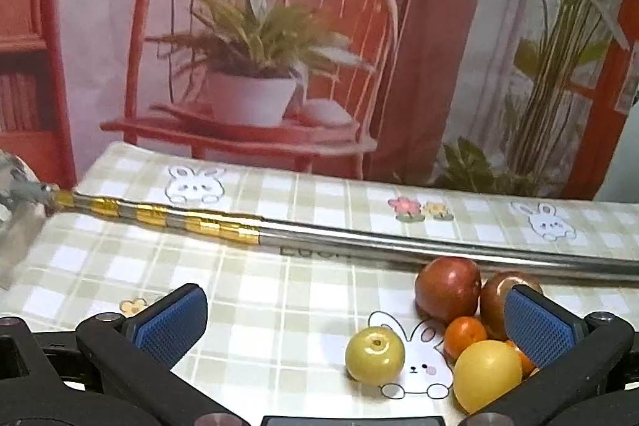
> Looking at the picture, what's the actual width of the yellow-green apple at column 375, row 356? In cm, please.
4.5 centimeters
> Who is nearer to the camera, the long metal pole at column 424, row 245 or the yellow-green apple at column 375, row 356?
The yellow-green apple
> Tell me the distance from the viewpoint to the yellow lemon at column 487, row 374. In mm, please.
311 millimeters
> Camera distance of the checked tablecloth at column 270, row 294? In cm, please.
40.0 centimeters
